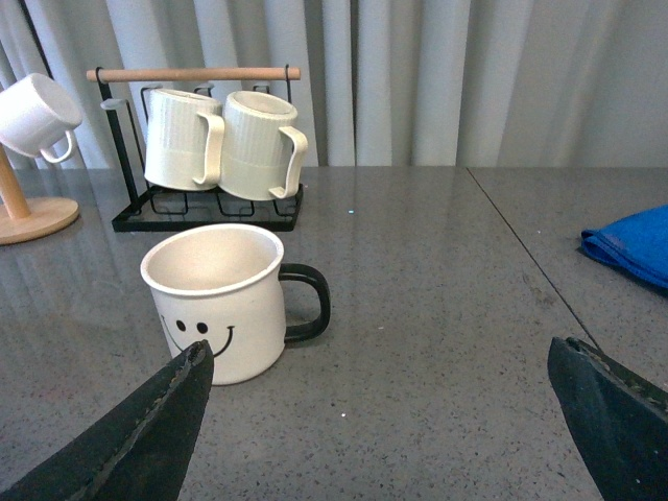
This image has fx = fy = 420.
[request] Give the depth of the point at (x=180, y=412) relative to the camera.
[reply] around 8.2 centimetres
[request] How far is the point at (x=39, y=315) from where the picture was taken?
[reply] around 36.7 centimetres
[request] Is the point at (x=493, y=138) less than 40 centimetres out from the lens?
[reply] no
